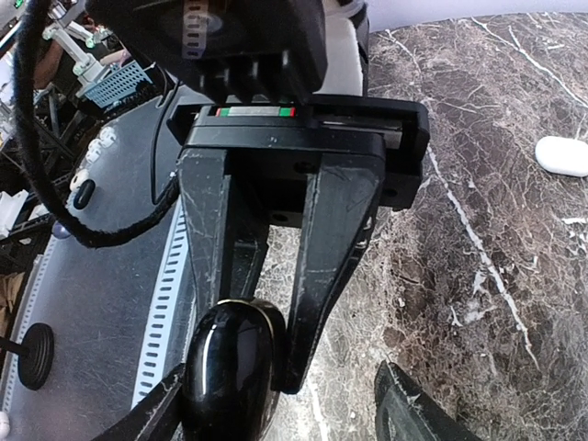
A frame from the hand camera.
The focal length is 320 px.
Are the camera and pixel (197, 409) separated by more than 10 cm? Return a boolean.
False
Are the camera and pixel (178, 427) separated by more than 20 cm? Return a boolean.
False
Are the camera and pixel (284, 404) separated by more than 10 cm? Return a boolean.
True
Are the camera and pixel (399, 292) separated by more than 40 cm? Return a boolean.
False
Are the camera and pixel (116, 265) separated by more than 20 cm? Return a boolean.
True
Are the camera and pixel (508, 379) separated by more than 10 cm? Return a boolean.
True
